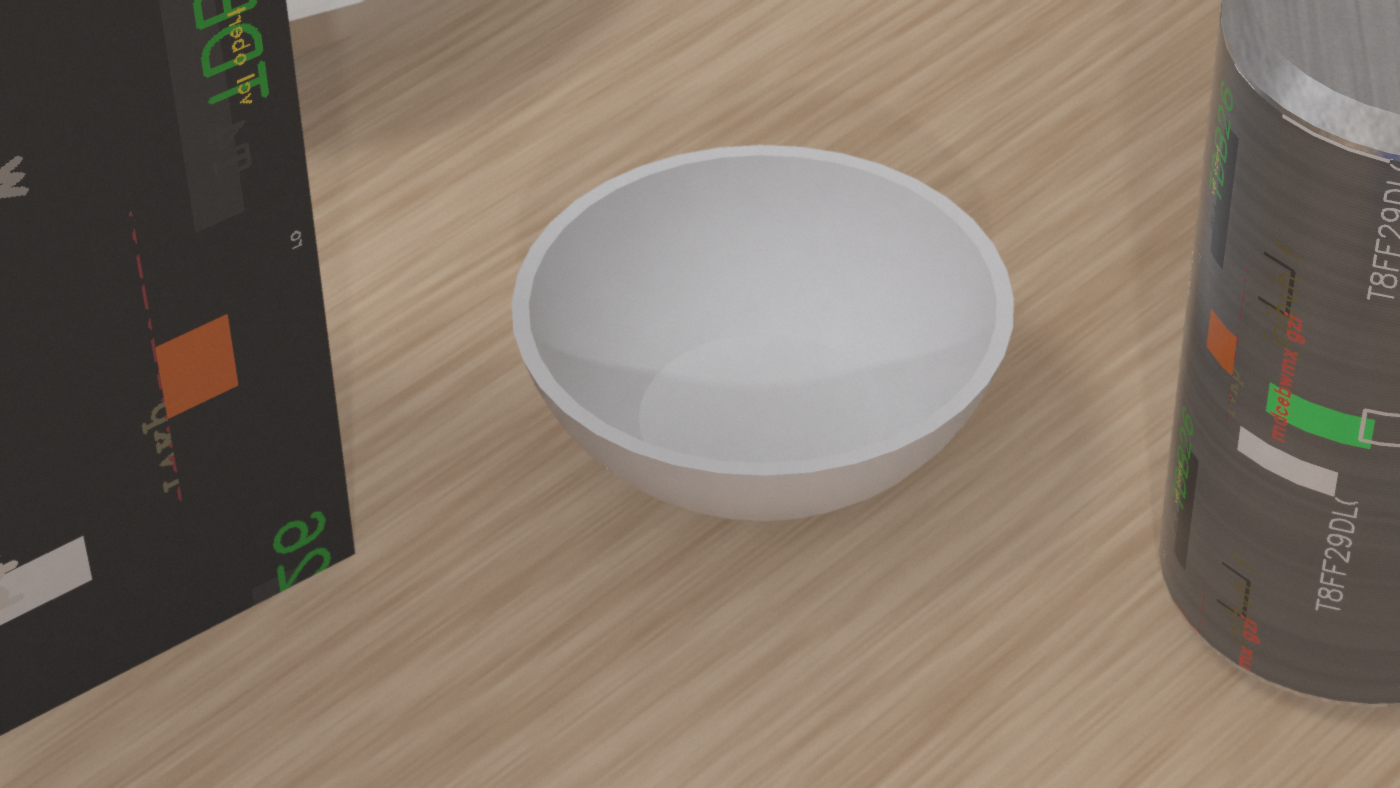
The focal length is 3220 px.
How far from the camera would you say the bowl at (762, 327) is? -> 23.6 inches
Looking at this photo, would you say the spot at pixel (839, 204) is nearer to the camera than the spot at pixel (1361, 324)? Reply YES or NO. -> NO
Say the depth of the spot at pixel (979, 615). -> 21.7 inches
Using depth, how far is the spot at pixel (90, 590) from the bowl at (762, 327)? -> 5.5 inches
